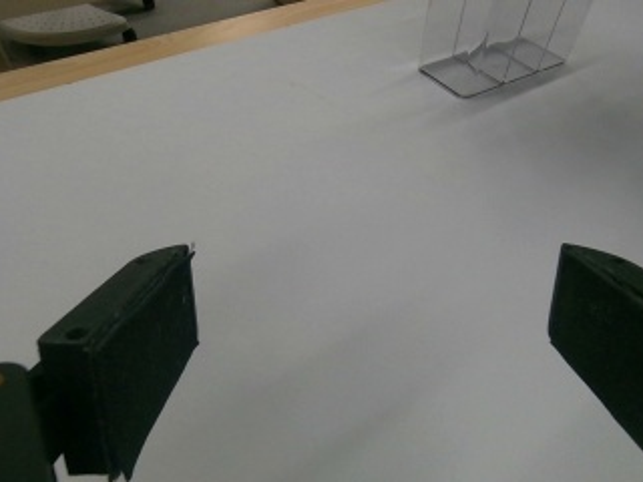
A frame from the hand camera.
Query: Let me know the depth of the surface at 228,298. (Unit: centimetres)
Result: 22
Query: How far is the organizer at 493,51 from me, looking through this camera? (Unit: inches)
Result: 12
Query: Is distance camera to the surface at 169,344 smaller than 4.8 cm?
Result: no
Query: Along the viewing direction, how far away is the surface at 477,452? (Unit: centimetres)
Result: 17
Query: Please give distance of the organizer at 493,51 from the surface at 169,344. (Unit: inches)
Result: 13
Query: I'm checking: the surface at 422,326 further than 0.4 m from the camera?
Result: no
